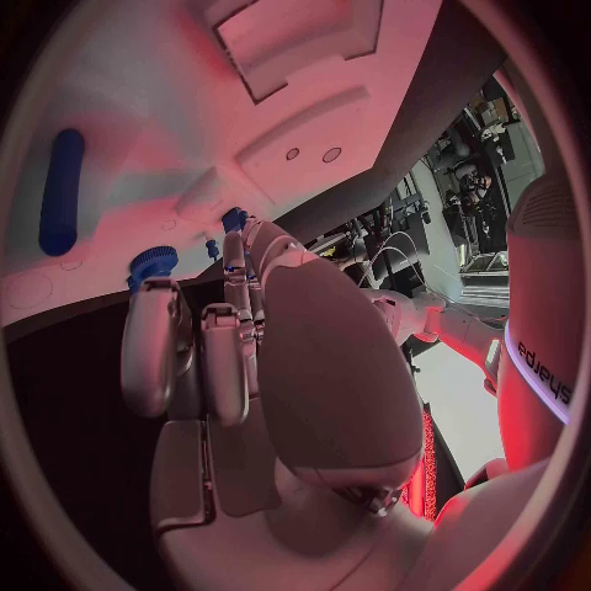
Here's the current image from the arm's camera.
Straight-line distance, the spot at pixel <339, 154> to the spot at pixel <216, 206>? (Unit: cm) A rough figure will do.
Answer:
14 centimeters
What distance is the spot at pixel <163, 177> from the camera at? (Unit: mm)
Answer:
84 millimeters
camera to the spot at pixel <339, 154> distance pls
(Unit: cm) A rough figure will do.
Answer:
15 centimeters
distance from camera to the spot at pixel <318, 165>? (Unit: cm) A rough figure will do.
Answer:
16 centimeters
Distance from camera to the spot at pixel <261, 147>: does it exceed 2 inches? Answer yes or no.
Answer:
Yes
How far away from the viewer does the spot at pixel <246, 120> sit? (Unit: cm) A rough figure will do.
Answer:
8 centimeters
